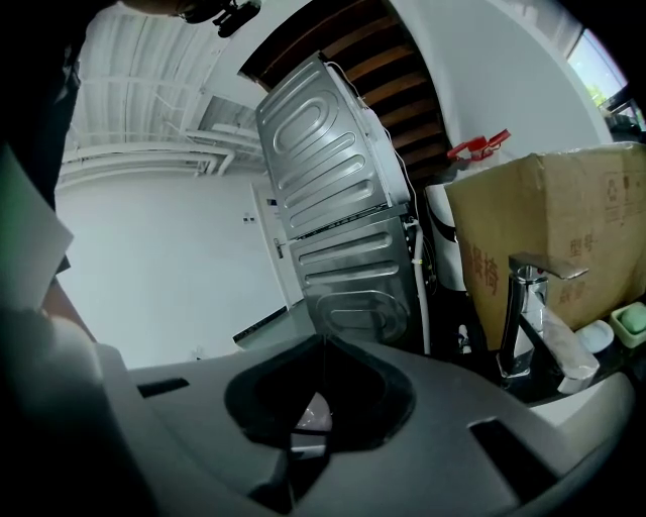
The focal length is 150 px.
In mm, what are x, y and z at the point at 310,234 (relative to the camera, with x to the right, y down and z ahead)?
(-61, -101, 634)

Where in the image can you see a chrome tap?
[526, 315]

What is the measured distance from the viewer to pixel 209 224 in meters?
1.583

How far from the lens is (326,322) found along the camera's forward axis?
0.684 m

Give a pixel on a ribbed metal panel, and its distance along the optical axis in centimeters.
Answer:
(343,202), 50.3 centimeters

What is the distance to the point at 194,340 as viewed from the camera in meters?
1.256

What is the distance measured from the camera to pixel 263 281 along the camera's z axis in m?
2.048

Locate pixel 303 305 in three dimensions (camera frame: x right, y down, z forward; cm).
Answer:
(-34.6, 74.8, 237.2)

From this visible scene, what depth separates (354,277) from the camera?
0.549 meters

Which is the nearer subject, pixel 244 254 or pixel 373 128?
pixel 373 128

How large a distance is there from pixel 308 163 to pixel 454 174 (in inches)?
33.88

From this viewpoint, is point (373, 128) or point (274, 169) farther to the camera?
point (274, 169)

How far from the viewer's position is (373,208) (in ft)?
1.500

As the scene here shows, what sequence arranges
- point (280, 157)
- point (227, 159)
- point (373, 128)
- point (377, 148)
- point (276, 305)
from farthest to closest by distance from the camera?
point (276, 305), point (227, 159), point (280, 157), point (373, 128), point (377, 148)

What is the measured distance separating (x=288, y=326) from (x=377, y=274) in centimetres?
177.8

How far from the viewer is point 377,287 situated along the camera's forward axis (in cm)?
51.1

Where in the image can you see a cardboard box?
[552, 230]

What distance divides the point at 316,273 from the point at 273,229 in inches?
73.58

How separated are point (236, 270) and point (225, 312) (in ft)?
1.775

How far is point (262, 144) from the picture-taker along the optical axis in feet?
2.072
